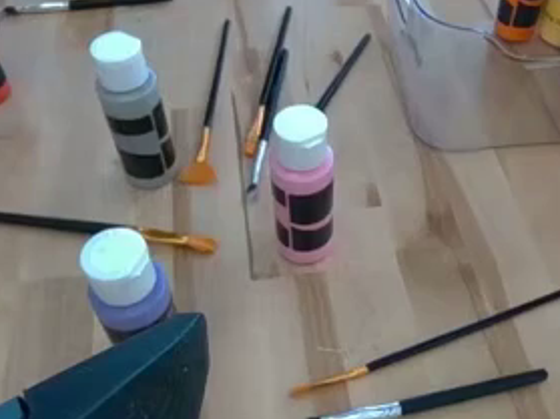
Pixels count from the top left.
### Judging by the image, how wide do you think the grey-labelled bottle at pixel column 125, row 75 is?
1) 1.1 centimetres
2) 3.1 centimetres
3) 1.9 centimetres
2)

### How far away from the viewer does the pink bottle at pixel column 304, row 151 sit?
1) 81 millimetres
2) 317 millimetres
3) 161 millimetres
2)

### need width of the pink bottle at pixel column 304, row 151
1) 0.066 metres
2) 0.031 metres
2)

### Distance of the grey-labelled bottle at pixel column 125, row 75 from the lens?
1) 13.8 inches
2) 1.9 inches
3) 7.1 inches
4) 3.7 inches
1)

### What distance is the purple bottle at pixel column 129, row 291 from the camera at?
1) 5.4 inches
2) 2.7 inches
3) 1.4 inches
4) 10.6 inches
4)

